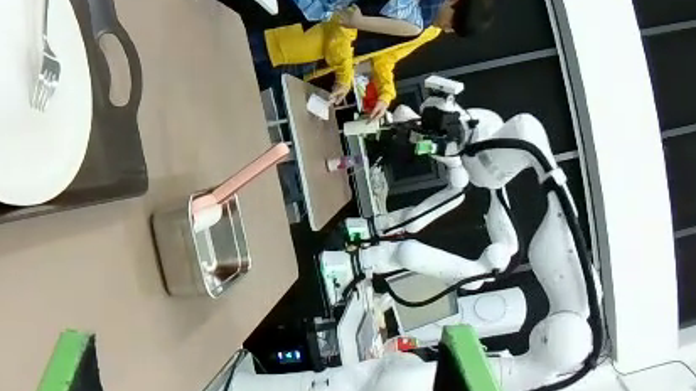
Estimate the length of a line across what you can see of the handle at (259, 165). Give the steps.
Real size: about 10.6 cm
Endpoints: (214, 197), (287, 146)
Size in the image = sqrt((287 - 214)^2 + (197 - 146)^2) = 89 px
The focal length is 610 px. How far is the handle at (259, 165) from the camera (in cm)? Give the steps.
Depth = focal length * real size / size in the image = 610 * 10.6 / 89 = 72.7 cm
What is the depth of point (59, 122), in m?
0.524
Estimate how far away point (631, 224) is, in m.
4.159
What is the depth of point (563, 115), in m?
4.423
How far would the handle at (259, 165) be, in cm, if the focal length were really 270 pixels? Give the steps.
Depth = focal length * real size / size in the image = 270 * 10.6 / 89 = 32.2 cm
